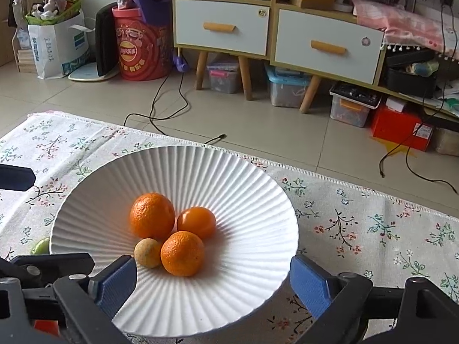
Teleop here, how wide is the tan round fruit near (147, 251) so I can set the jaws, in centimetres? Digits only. 2.2
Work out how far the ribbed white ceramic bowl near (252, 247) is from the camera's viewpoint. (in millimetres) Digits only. 262
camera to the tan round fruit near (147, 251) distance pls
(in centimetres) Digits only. 25.3
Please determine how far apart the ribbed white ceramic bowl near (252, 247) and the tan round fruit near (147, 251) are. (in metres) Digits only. 0.087
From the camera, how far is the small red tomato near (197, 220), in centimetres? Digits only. 27.6
